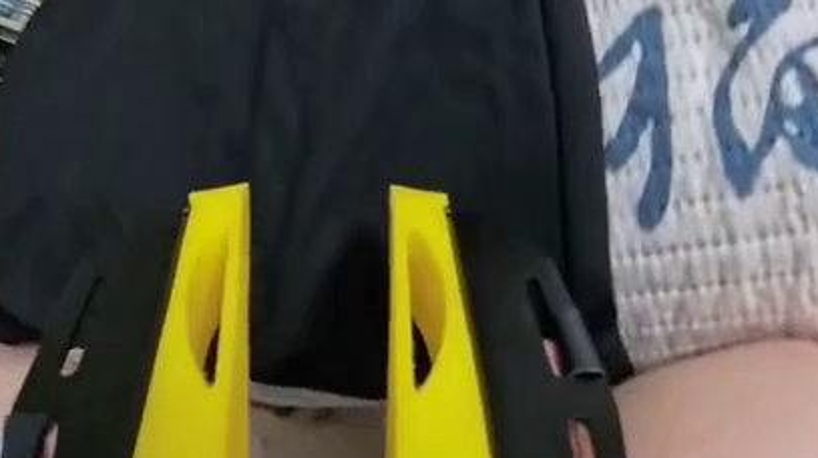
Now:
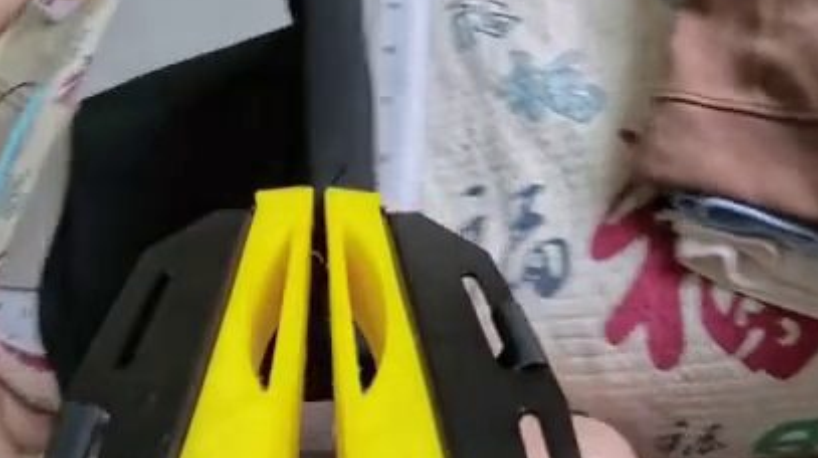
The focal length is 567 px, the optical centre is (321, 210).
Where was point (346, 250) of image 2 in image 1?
moved
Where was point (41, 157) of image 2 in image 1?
hidden
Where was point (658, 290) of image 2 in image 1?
out of view
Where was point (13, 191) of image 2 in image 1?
hidden
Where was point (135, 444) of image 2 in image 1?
on the gripper
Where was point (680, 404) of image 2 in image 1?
out of view
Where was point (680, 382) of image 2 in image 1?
out of view
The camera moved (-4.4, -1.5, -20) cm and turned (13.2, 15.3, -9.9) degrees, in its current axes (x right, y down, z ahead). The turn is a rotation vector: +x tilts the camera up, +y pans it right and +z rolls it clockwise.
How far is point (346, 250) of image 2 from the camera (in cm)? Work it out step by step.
Same point in image 1: it moved, so can't triangulate
Depth ≈ 10.5 cm
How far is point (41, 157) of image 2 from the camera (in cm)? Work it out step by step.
Same point in image 1: hidden, so can't triangulate
Depth ≈ 69.3 cm
